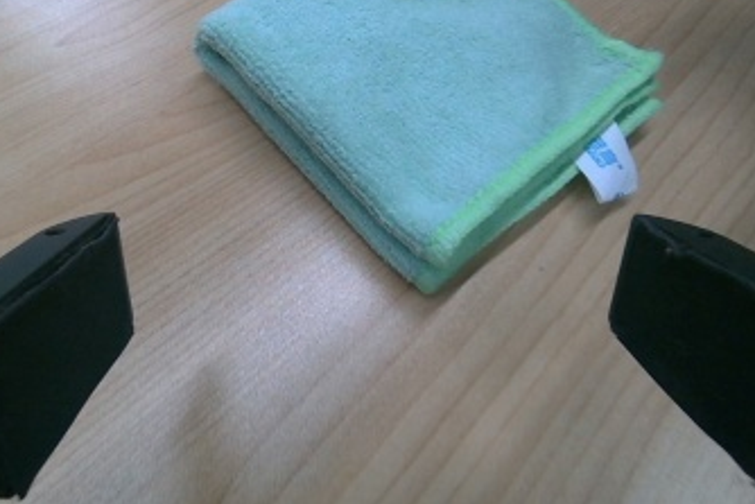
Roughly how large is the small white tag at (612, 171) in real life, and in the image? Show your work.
Physical size ≈ 2.0 cm
Opposite edges: (594, 140), (626, 195)
Size in the image = √((626 - 594)² + (195 - 140)²) = 64 px
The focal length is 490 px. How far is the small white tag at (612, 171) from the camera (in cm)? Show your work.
Distance = focal length × physical size / size in the image = 490 × 2.0 / 64 = 15.3 cm
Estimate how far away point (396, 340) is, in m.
0.139
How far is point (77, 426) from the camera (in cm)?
12.4
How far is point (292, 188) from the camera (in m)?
0.161
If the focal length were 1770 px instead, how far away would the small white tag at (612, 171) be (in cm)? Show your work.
Distance = focal length × physical size / size in the image = 1770 × 2.0 / 64 = 55.3 cm
